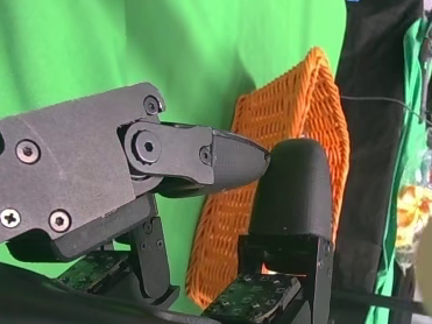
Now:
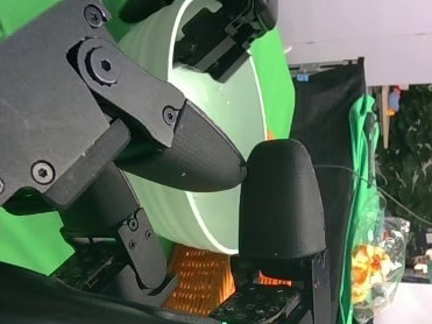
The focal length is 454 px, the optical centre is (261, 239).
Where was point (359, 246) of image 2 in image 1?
[406, 187]
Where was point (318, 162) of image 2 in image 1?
[365, 94]
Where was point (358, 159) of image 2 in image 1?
[410, 90]
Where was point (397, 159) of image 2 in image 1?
out of view
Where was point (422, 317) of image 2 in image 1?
out of view
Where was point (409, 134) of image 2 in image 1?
out of view
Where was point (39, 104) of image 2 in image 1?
moved
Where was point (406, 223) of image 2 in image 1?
out of view
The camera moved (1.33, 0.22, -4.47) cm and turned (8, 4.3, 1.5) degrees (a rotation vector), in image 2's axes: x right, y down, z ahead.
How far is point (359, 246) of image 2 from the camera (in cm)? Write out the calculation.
In image 1: (406, 187)
Lens distortion: small
Without the rotation = (406, 187) rotated by (-8, -4.3, -1.5) degrees = (368, 248)
Shift in x = 368 - 359 = 9 px, too small to triangulate
Depth by eye: about 109.3 cm
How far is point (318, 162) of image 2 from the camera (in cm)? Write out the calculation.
In image 1: (365, 94)
Lens distortion: small
Without the rotation = (365, 94) rotated by (-8, -4.3, -1.5) degrees = (324, 161)
Shift in x = 324 - 318 = 6 px, too small to triangulate
Depth by eye: about 113.2 cm
